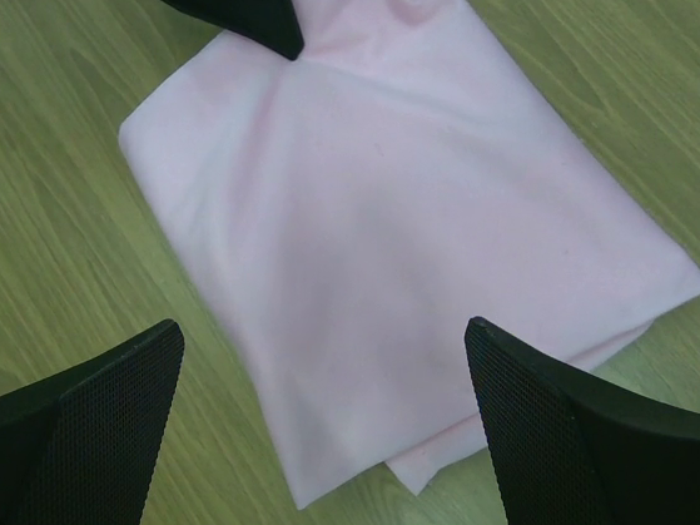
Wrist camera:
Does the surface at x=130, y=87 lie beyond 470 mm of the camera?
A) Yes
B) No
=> B
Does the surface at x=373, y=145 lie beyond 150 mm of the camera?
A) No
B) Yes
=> B
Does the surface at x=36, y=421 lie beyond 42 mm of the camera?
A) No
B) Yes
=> B
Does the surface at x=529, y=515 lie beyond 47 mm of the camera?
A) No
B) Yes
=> B
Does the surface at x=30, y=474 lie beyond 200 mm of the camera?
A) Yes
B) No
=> B
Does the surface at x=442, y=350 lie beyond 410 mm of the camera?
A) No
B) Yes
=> A
